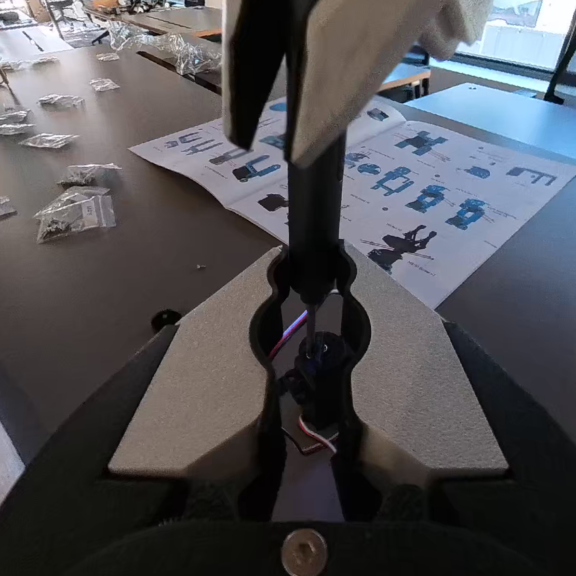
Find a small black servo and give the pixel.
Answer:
(319, 372)

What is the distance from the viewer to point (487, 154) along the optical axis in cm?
40.6

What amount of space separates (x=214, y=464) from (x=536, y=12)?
12.900 ft

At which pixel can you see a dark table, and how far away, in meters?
[54, 272], 0.311 meters

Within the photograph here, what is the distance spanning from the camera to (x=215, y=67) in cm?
74.9

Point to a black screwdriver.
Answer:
(314, 211)

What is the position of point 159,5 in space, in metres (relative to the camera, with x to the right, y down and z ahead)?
(-1.284, -2.899, 4.050)

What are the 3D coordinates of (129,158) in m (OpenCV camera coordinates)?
(-0.180, -0.150, 0.462)

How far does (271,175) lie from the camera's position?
1.287 feet

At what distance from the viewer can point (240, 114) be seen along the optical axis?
9.6 centimetres

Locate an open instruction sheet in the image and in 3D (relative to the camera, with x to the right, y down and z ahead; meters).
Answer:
(429, 192), at (0.135, -0.091, 0.355)

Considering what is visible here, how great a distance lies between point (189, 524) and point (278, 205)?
317 mm

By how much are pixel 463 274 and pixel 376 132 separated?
10.27 inches

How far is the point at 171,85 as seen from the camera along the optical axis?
0.687m

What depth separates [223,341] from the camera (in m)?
0.091

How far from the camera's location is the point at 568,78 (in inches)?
70.58

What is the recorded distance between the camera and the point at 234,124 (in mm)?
96
